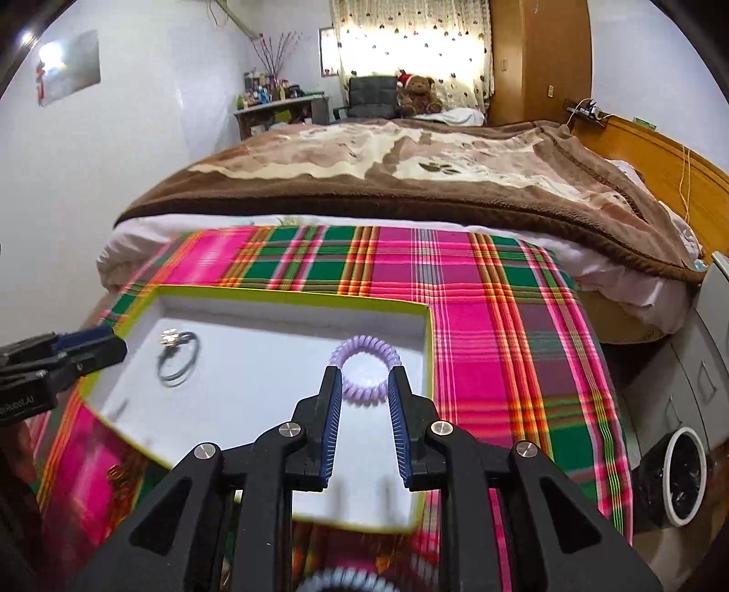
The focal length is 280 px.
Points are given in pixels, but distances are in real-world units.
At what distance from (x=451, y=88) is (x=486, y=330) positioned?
8.440 ft

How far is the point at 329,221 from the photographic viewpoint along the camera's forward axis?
47.1cm

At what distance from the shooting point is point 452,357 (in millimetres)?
206

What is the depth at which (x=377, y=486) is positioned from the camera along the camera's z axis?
0.458 feet

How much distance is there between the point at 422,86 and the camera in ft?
5.854

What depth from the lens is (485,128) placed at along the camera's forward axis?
1412 millimetres

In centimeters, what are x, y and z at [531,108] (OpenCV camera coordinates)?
(108.5, -126.7, 121.8)

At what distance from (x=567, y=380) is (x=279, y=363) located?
23.2 centimetres

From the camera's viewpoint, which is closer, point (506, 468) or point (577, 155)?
point (506, 468)

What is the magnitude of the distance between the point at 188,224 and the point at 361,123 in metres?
1.483

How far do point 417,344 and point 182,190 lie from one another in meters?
0.744

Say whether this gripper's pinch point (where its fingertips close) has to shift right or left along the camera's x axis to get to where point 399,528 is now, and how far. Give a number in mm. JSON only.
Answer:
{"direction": "right", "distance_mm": 19}

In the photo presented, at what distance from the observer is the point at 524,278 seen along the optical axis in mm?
264

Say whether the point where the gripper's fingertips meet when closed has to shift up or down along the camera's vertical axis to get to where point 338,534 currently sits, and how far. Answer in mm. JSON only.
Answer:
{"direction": "down", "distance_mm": 92}

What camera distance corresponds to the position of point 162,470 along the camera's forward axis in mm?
138

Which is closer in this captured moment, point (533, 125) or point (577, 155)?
point (577, 155)

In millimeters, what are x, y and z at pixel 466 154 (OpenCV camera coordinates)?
(398, -580, 912)

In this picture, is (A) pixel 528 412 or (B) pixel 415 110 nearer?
(A) pixel 528 412

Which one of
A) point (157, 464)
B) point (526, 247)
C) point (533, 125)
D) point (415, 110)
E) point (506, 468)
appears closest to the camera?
point (506, 468)

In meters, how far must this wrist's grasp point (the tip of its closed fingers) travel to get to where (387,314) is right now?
0.090

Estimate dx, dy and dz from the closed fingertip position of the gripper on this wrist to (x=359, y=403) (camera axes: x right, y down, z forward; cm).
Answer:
(-0.3, 2.9, 5.2)

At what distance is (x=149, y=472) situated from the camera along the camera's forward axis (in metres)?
0.134

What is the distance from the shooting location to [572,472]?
124 mm

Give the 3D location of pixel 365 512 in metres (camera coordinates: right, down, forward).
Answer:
(0.002, 0.118, 0.128)

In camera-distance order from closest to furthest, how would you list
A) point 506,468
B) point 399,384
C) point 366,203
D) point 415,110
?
point 506,468, point 399,384, point 366,203, point 415,110

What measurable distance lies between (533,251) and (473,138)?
1.275 m
